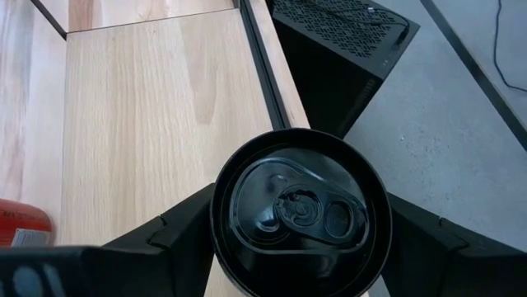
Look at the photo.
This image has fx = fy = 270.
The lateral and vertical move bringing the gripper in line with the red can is twenty-one centimetres to the left and nine centimetres down.
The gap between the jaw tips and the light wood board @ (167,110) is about twenty centimetres.
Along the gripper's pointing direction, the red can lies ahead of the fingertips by nine centimetres.
